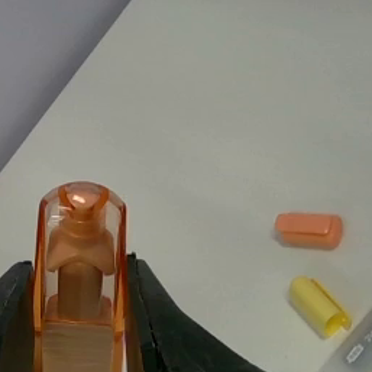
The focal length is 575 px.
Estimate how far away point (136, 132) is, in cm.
58.6
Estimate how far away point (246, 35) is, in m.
0.56
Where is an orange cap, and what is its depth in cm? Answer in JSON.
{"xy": [308, 230], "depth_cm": 40.6}
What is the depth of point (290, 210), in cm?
44.0
